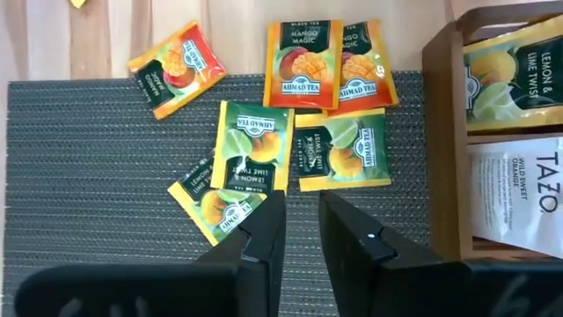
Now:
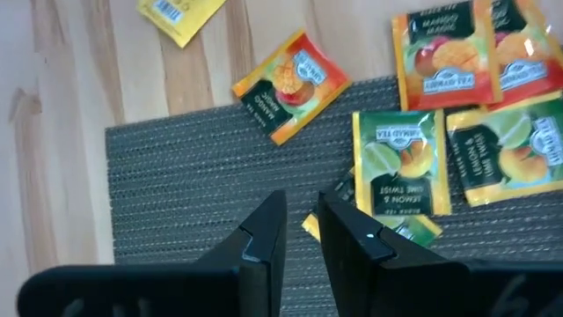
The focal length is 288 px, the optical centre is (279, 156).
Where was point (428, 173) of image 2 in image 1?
[275, 160]
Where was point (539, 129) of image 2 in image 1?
[362, 136]
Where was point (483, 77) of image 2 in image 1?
[327, 87]
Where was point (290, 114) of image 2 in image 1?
[173, 94]
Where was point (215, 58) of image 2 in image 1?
[117, 33]
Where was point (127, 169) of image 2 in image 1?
[26, 122]
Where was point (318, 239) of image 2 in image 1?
[181, 205]
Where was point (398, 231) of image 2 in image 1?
[242, 204]
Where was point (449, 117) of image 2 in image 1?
[298, 116]
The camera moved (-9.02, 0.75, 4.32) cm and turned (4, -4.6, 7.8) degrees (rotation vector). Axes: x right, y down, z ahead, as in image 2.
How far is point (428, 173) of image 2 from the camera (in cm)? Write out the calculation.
Same point in image 1: (275, 160)
Lens distortion: small
With the camera's turn undone = (275, 160) rotated by (-4, 4.6, -7.8) degrees = (300, 179)
Parallax in x = 300 - 428 = -128 px
Pixels from centre = 300 - 279 = 21 px
Depth = (focal length * move right - pixels from centre * move ahead) / parallax = (288 * (-9.02) - 21 * 4.32) / (-128) = (-2597.76 - 90.72) / (-128) = -2688.48 / (-128) = 21.0 cm
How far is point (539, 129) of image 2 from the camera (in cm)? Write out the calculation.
Same point in image 1: (362, 136)
Lens distortion: small
With the camera's turn undone = (362, 136) rotated by (-4, 4.6, -7.8) degrees = (385, 143)
Parallax in x = 385 - 539 = -154 px
Pixels from centre = 385 - 279 = 106 px
Depth = (focal length * move right - pixels from centre * move ahead) / parallax = (288 * (-9.02) - 106 * 4.32) / (-154) = (-2597.76 - 457.92) / (-154) = -3055.68 / (-154) = 19.8 cm
